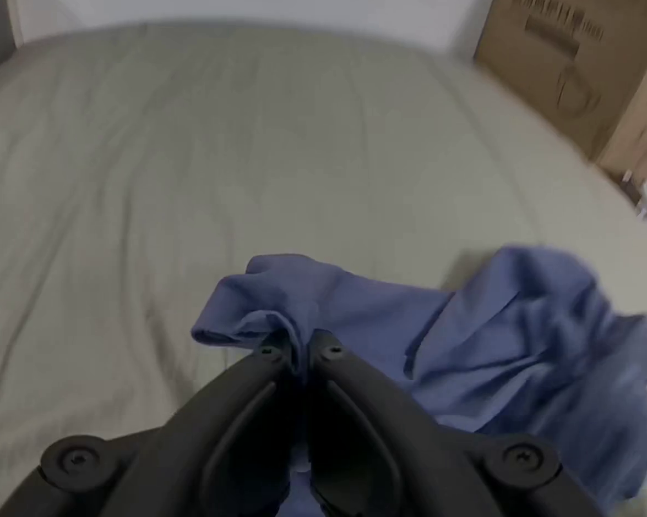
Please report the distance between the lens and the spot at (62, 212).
roughly 20.6 cm
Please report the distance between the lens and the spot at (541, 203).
roughly 37.4 cm
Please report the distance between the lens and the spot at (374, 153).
roughly 34.8 cm
